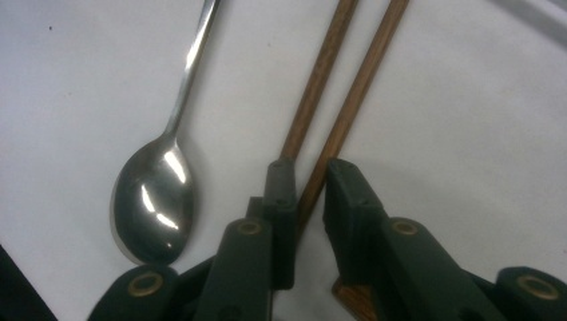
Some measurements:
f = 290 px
What depth would a depth sensor at the camera report for the shiny metal spoon at <157, 201>?
1) 4.5 inches
2) 9.5 inches

1

camera to pixel <432, 118> distance pls
1) 1.5 inches
2) 4.3 inches
3) 3.0 inches
4) 2.1 inches

2

Checking: how far is pixel <19, 248> from the shiny metal spoon at <157, 201>?
1) 1.9 inches
2) 2.8 inches

2

Is pixel <125, 46> out past 7 inches from the camera?
1) No
2) Yes

1

Please determine how far apart pixel <310, 276> and pixel <383, 161> are.
1) 4.2 inches
2) 1.0 inches
3) 2.0 inches

3

How far into the scene is pixel <472, 191>, counting from the camera?
1) 4.1 inches
2) 14.3 inches
3) 9.5 inches
4) 6.3 inches

1

Along the viewing direction, how far away is pixel <19, 248>?
1) 0.5 inches
2) 2.4 inches
3) 5.0 inches
4) 1.1 inches

3

What's the distance to pixel <383, 161> from the camera position?
1) 2.6 inches
2) 4.4 inches
3) 1.6 inches
4) 7.2 inches

2

